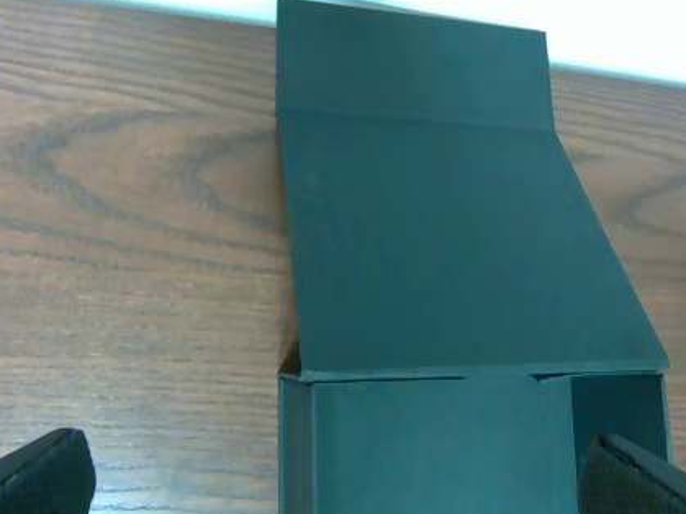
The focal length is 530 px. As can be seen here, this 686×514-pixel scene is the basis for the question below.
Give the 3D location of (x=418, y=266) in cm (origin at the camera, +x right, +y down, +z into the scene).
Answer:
(4.0, 0.5, 28.4)

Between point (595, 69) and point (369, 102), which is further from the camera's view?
point (595, 69)

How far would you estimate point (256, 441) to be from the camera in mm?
304

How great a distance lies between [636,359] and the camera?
27.7 cm

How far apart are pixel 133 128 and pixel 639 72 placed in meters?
0.388

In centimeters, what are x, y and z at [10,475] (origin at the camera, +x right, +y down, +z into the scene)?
(-4.7, 3.1, 7.2)

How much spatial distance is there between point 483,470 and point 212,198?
24.0cm

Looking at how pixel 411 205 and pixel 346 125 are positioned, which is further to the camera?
pixel 346 125

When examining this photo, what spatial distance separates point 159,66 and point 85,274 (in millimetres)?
134

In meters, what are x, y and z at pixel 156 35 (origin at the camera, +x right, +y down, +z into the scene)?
(-0.116, -0.137, 0.328)

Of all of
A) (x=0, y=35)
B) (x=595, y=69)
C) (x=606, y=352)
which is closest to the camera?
(x=606, y=352)

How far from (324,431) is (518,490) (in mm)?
134

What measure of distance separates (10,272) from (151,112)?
121 millimetres

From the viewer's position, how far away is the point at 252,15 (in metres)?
0.351

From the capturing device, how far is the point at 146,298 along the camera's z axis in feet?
0.988

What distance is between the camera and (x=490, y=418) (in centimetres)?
34.2

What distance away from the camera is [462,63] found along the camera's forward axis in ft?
1.236

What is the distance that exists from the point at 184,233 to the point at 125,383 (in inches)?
3.60

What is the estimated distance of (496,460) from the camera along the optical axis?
1.110ft

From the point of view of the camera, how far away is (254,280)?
0.318m

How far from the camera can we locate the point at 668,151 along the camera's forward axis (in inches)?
16.40

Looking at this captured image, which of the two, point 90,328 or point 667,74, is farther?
point 667,74

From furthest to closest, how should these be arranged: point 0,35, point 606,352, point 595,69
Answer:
point 595,69
point 0,35
point 606,352
